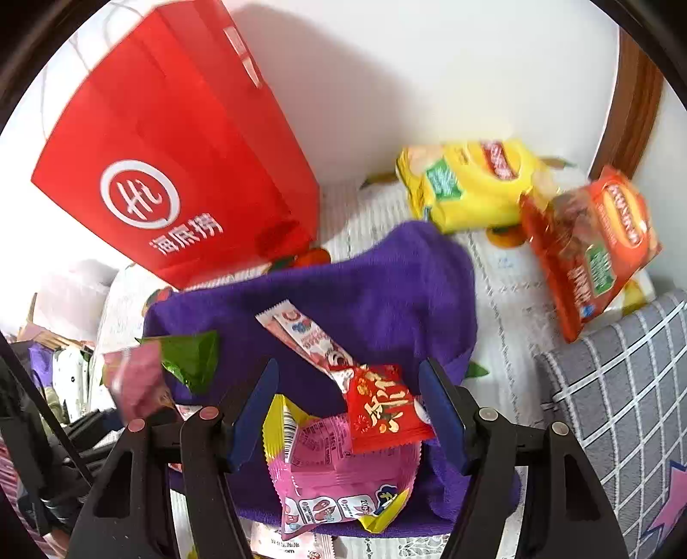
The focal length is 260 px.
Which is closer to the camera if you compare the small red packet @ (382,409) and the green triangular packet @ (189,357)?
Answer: the small red packet
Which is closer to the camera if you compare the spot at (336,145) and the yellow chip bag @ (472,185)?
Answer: the yellow chip bag @ (472,185)
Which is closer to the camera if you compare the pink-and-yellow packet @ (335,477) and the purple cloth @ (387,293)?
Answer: the pink-and-yellow packet
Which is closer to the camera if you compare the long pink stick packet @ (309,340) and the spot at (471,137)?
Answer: the long pink stick packet @ (309,340)
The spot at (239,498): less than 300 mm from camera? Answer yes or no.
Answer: yes
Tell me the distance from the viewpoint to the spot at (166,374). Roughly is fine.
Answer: 10 in
